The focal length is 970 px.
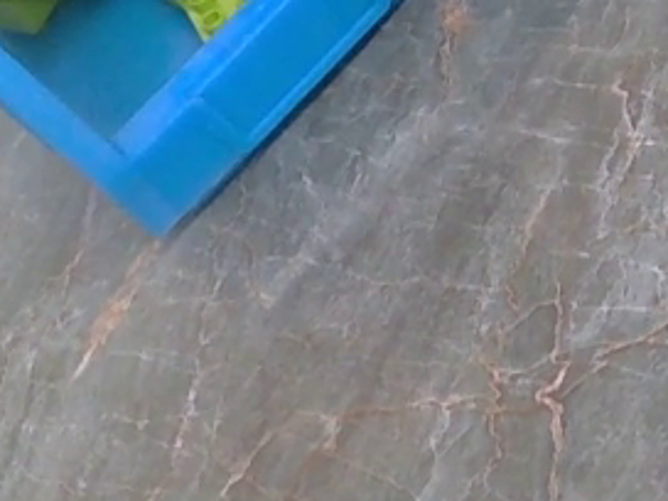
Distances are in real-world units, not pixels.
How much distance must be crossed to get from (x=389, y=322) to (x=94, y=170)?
10.0cm

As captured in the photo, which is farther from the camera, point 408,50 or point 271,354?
point 408,50

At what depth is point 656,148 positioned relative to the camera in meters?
0.292

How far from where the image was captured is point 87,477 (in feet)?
1.060

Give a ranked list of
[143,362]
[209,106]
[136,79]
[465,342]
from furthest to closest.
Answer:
1. [136,79]
2. [143,362]
3. [209,106]
4. [465,342]

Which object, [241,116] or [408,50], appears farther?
[408,50]

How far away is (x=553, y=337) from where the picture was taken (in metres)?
0.278

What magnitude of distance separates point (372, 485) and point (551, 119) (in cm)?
13.1

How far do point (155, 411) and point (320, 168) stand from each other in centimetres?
10.0

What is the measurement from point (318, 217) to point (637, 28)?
12.5 centimetres

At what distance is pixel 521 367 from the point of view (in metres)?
0.277

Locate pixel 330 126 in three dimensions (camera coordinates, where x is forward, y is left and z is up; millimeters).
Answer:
(350, 1, 44)

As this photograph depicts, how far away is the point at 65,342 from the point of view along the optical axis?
13.96 inches

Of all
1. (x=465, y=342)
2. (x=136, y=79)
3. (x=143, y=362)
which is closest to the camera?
(x=465, y=342)

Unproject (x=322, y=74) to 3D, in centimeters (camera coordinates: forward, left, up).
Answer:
(33.3, 0.3, 6.0)

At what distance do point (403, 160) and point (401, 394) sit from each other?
0.084 m

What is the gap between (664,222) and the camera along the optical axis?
0.280 metres

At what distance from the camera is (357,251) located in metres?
0.320

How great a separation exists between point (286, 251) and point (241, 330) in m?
0.031

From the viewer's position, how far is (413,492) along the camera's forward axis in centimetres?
27.3

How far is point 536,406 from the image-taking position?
0.270 metres

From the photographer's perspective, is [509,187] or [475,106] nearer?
[509,187]

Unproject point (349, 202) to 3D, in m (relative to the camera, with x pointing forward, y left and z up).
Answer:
(0.331, -0.006, 0.016)
